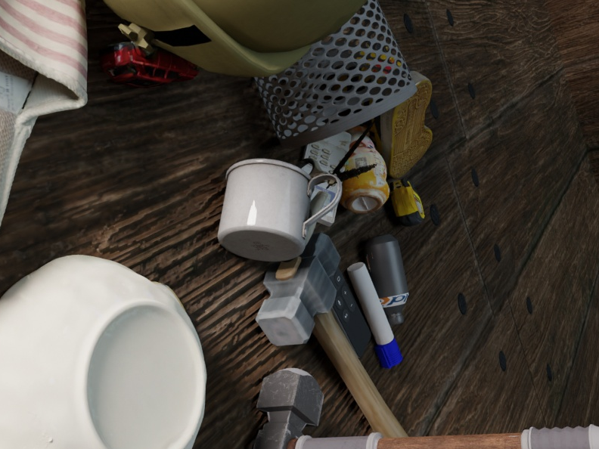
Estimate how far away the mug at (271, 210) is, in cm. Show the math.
Opposite edges: (222, 205), (337, 205)
Real span across the view ≈ 10.5 cm
Span in pixels = 337 - 222 = 115 px
Focal length ≈ 690 px
Distance = focal length × real span / span in pixels = 690 × 10.5 / 115 = 63.0 cm
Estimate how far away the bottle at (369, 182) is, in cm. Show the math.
Opposite edges: (367, 135), (363, 214)
Real span across the view ≈ 9.6 cm
Span in pixels = √((367 - 363)² + (214 - 135)²) = 79 px
Distance = focal length × real span / span in pixels = 690 × 9.6 / 79 = 83.8 cm
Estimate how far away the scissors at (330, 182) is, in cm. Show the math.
Opposite edges: (368, 128), (305, 240)
Real span across the view ≈ 12.7 cm
Span in pixels = √((368 - 305)² + (240 - 128)²) = 129 px
Distance = focal length × real span / span in pixels = 690 × 12.7 / 129 = 67.9 cm
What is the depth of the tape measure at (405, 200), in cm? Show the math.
Opposite edges: (400, 179), (412, 225)
Real span across the view ≈ 6.6 cm
Span in pixels = √((412 - 400)² + (225 - 179)²) = 48 px
Distance = focal length × real span / span in pixels = 690 × 6.6 / 48 = 94.9 cm
